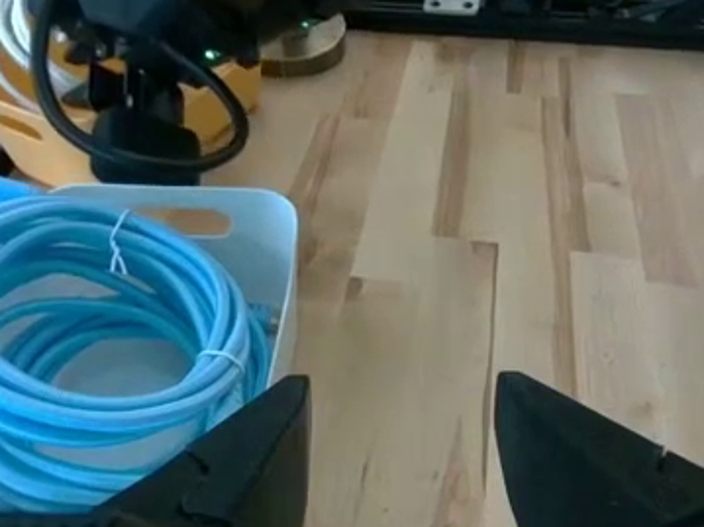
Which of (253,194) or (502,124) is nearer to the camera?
(253,194)

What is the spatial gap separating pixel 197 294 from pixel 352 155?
227 mm

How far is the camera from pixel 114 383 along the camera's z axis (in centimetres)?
33.3

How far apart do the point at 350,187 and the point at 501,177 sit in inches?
4.38

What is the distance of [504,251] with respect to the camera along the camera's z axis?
1.345ft

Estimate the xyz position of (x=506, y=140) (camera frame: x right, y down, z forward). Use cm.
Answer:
(12.1, -9.7, 50.4)

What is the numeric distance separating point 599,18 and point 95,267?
53.2cm

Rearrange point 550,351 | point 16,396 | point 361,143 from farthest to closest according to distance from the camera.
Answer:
point 361,143 → point 550,351 → point 16,396

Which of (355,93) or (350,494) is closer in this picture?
(350,494)

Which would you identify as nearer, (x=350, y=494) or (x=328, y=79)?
(x=350, y=494)

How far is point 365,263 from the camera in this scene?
40.3 cm

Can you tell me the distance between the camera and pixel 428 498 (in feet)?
0.95

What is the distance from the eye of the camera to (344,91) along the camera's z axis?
1.846 feet

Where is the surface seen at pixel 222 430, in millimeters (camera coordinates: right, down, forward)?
(-17, 22, 81)

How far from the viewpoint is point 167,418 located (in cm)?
22.9

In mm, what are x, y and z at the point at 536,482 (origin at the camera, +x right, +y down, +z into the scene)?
(25, 30, 86)

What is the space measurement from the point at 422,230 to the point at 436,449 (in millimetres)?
165

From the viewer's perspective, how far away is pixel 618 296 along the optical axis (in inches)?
14.93

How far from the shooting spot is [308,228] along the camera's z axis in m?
0.43

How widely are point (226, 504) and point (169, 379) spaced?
291mm

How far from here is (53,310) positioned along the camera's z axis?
293 millimetres

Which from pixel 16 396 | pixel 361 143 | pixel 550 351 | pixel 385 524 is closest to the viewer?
pixel 16 396

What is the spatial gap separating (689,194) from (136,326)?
380 millimetres
